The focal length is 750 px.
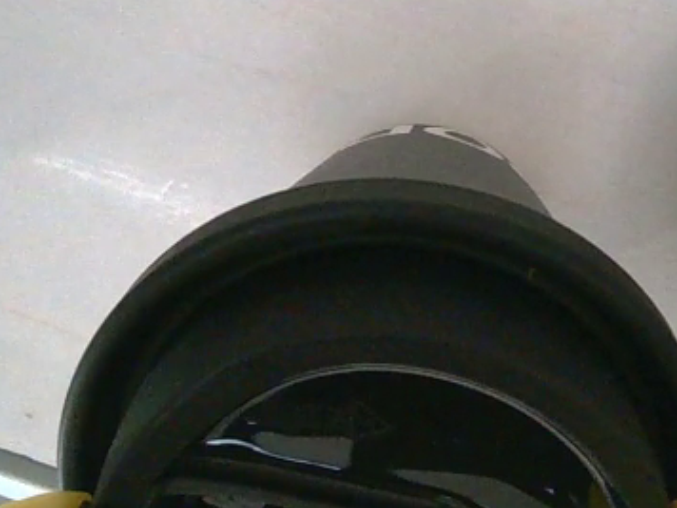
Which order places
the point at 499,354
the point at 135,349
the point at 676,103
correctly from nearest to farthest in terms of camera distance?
the point at 499,354 → the point at 135,349 → the point at 676,103

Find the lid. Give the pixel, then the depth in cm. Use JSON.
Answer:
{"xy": [375, 379], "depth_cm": 7.9}

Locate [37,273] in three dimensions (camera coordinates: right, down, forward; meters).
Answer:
(-0.090, 0.006, 0.228)

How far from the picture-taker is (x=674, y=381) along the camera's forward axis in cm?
8.7

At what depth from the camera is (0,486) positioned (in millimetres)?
264

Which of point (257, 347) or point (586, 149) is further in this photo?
point (586, 149)

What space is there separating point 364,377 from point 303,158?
0.130 m

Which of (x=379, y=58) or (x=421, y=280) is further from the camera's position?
(x=379, y=58)

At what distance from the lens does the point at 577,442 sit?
77 mm

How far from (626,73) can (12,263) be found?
182mm

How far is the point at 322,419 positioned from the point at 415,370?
0.013m

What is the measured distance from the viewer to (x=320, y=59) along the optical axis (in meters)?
0.193

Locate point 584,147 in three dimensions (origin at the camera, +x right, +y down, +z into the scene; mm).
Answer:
(64, -27, 190)

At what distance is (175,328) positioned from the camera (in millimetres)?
94

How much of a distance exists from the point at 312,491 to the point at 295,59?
0.443 feet

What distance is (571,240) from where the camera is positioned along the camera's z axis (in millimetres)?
86

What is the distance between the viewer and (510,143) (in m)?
0.193

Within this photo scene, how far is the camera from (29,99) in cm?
20.8
